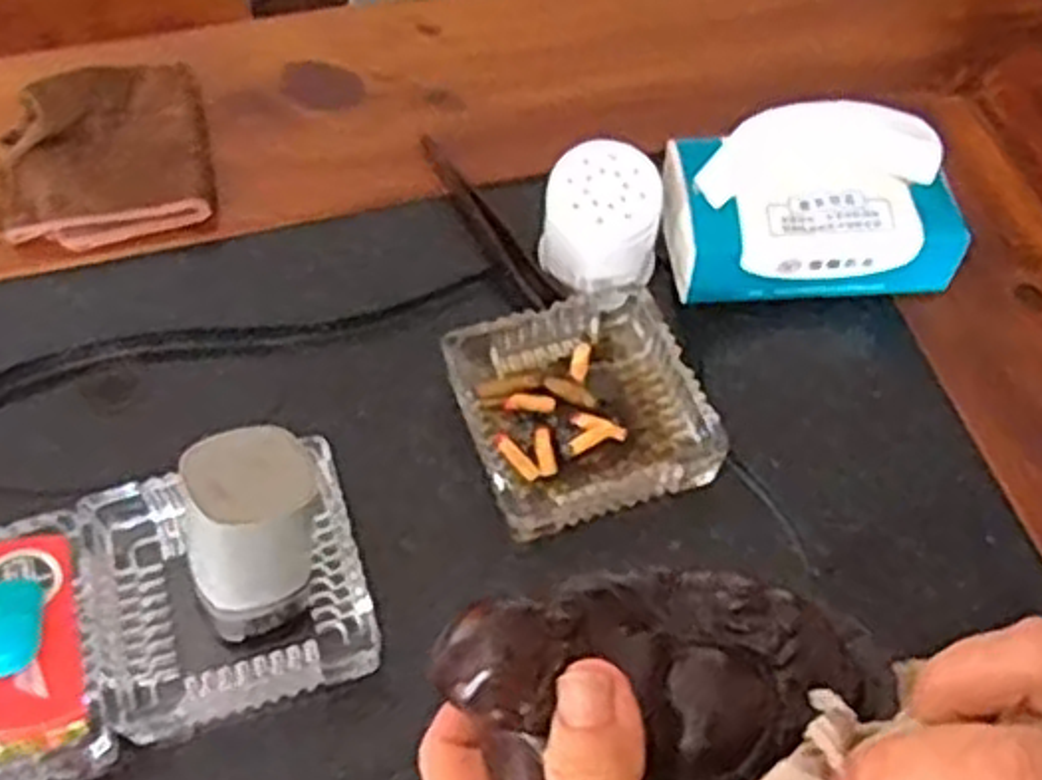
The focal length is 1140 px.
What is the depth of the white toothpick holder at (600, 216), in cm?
64.0
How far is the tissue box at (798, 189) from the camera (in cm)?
65.3
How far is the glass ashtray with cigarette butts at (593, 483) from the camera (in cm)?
60.9
